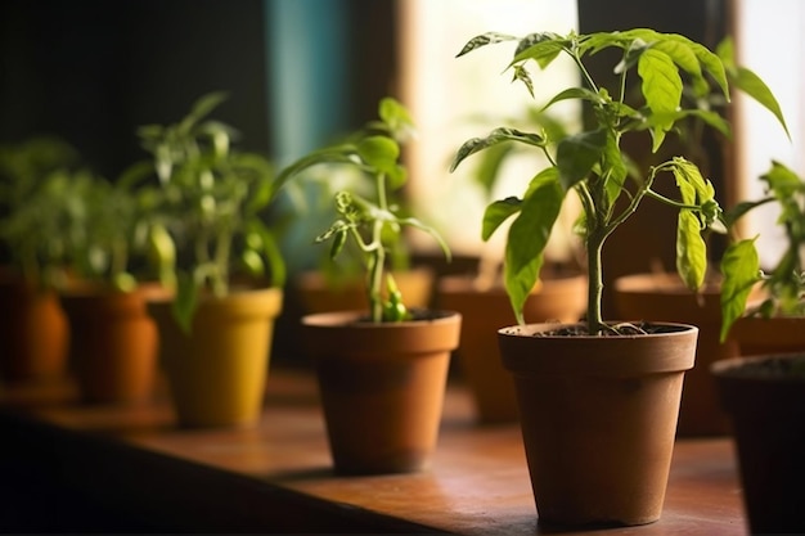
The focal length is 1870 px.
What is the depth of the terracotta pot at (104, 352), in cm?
195.1
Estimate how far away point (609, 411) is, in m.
1.267
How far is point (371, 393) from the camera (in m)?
1.491
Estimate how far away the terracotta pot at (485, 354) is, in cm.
170.8
